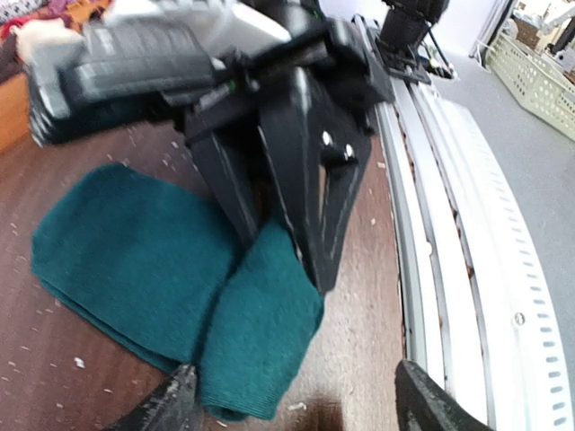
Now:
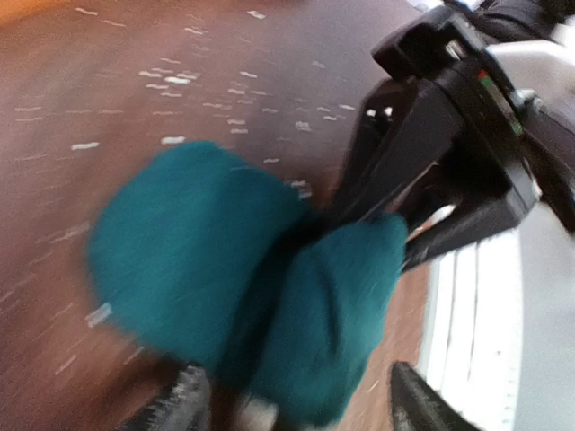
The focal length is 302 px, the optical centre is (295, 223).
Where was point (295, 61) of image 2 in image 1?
hidden
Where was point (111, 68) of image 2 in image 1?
[71, 175]
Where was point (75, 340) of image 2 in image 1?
[68, 378]
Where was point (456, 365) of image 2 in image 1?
[463, 343]
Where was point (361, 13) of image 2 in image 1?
hidden
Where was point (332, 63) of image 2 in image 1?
hidden
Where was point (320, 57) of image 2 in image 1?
hidden
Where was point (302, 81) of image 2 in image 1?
hidden
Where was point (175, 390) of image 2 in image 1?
on the gripper
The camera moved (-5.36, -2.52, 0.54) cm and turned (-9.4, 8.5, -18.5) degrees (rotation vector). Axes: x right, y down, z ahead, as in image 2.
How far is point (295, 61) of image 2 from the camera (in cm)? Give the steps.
Match in image 1: hidden, so can't triangulate
Estimated depth ≈ 19.0 cm
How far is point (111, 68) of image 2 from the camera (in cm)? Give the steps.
Match in image 1: (71, 175)
Lens distortion: too large to triangulate
Estimated depth ≈ 12.4 cm
